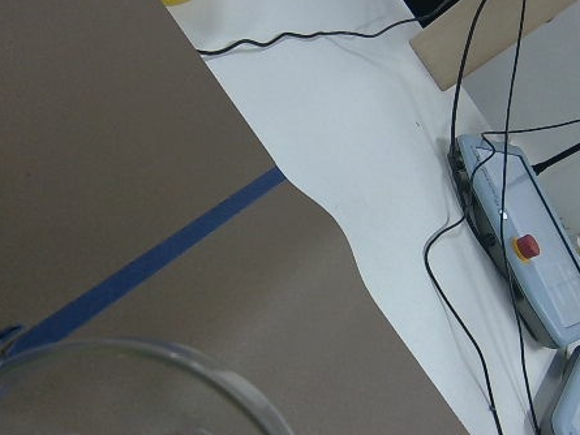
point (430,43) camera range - 87 centimetres
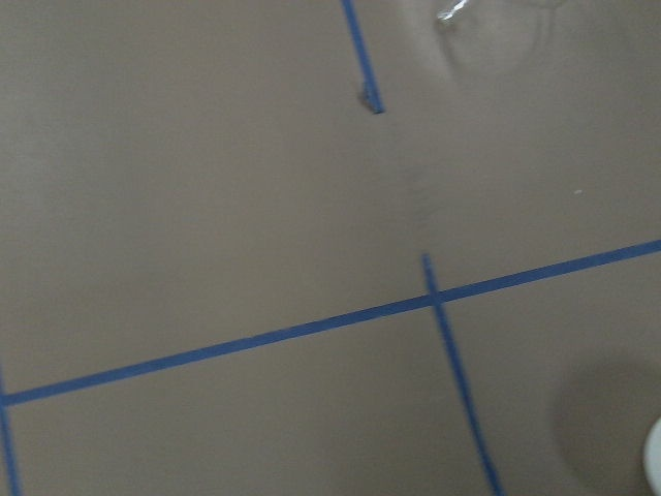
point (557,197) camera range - 42 centimetres
